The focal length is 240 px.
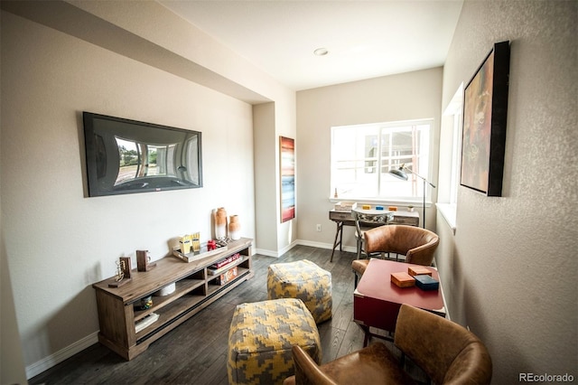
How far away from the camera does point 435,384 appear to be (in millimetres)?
1023

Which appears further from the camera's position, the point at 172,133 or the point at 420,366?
the point at 172,133

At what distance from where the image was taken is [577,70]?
627 millimetres

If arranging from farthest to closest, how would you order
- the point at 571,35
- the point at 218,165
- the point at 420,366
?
the point at 218,165, the point at 420,366, the point at 571,35

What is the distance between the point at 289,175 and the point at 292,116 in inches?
41.2

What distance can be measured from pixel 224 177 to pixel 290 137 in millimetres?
1424

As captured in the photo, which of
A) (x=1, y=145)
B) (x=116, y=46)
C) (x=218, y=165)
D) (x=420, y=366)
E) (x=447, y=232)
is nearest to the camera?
(x=420, y=366)

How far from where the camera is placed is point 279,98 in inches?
145

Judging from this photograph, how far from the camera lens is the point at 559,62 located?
707mm

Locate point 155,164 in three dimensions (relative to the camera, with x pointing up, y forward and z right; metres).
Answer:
(0.28, 2.34, -1.32)

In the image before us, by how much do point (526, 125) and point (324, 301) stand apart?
1885 millimetres

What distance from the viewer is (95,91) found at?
6.25 feet

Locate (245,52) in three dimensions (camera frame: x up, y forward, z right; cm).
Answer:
(164, 277, -51)

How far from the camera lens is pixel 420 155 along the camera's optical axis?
11.6ft

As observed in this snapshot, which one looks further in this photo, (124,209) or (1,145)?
(124,209)

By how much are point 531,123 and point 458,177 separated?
1372mm

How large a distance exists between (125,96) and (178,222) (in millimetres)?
1338

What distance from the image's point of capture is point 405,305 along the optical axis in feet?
3.94

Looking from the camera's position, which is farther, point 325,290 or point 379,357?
point 325,290

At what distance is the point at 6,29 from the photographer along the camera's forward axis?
1.50 metres

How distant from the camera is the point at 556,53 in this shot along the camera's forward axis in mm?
720

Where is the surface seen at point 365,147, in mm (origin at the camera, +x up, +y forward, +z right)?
(748, 3947, 1277)

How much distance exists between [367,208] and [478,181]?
2357mm
